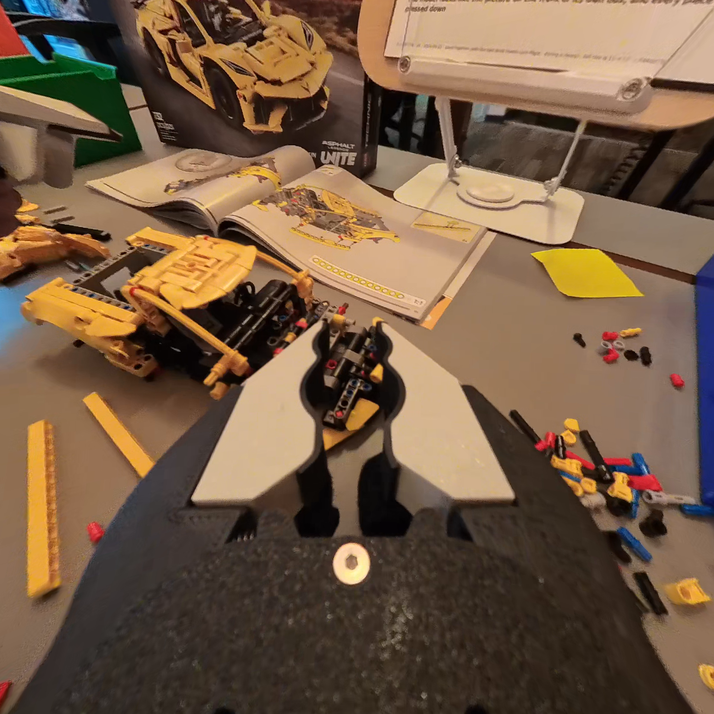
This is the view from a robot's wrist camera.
> What's the camera's distance to the spot at pixel x=176, y=588 (centimeters)? Answer in a sentence.
From the lens, the spot at pixel x=176, y=588 is about 4.7 centimeters away.
> Tell me how far it is between the spot at pixel x=176, y=588 and the spot at pixel x=208, y=322. Give it in centimeters. Reply in plain English.
Straight-line distance, the spot at pixel x=176, y=588 to the spot at pixel x=208, y=322: 20.0 centimeters.
> Which would the camera see as farther away: the spot at pixel x=353, y=396 or the spot at pixel x=254, y=124? Answer in a sentence.
Of the spot at pixel x=353, y=396 and the spot at pixel x=254, y=124, the one sitting further away is the spot at pixel x=254, y=124.
> Give the depth of the spot at pixel x=208, y=322 relative to the camera. Give it in centimeters. Answer in a sentence.
Seen from the camera, the spot at pixel x=208, y=322 lies at a depth of 21.9 centimeters.
> Is the spot at pixel x=240, y=487 nearer the camera than the spot at pixel x=454, y=385, or is it the reverse? Answer in a sentence.
Of the spot at pixel x=240, y=487 and the spot at pixel x=454, y=385, the camera is closer to the spot at pixel x=240, y=487.
> From this vantage point, how far off is the spot at pixel x=562, y=279 (centimeters)? Answer in a sentence.
The camera sees the spot at pixel x=562, y=279 at a depth of 29.7 centimeters.
